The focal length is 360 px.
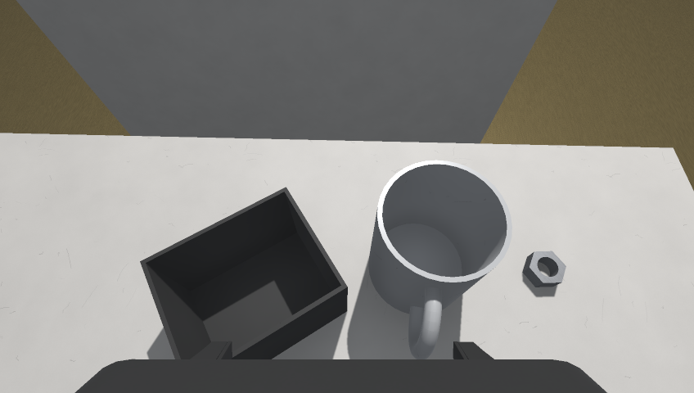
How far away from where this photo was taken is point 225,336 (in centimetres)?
27.5

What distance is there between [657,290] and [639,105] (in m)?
1.41

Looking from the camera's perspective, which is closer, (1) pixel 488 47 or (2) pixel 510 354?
(2) pixel 510 354

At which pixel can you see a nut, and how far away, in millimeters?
(552, 265), 298 millimeters

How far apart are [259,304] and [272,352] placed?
44mm

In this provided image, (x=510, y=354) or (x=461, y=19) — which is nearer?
(x=510, y=354)

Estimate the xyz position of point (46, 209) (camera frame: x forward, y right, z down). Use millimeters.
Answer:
(329, -271, 11)

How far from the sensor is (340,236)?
317 millimetres

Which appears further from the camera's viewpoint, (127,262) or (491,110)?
(491,110)

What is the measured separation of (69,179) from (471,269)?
1.203 feet

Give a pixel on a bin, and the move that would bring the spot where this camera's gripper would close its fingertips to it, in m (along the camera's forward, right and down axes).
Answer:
(246, 282), offset (0.140, -0.079, 0.005)

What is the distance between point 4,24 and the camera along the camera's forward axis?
5.121 ft

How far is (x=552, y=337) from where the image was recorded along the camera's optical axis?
278 mm

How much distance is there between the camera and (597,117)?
1.33m

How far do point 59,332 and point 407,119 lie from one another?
0.75 m

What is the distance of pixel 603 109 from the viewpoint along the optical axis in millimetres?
1345

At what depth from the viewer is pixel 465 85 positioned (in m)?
0.77

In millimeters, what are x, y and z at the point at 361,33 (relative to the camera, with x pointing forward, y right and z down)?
(662, 26, -295)

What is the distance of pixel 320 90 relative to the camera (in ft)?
2.59

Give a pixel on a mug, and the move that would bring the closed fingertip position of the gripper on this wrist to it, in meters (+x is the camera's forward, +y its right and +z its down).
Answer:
(437, 240), offset (0.156, 0.079, -0.027)
